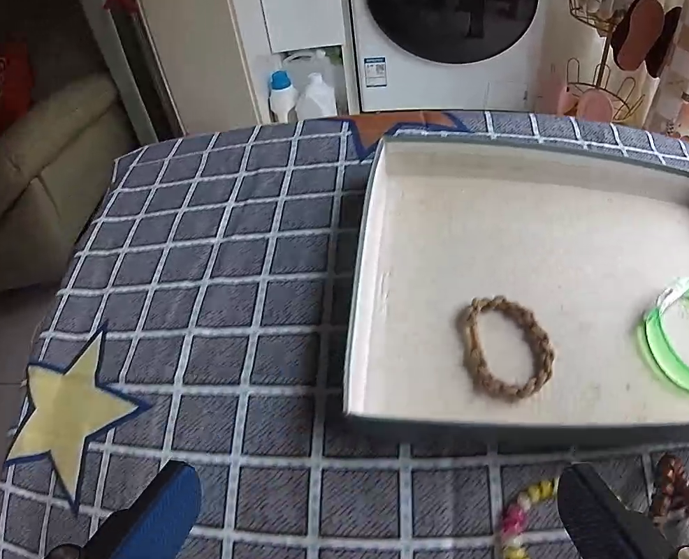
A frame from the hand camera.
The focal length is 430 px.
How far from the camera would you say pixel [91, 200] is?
102.8cm, roughly.
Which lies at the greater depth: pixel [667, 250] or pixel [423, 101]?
It's pixel [423, 101].
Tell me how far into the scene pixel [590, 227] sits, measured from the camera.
Depth: 26.8cm.
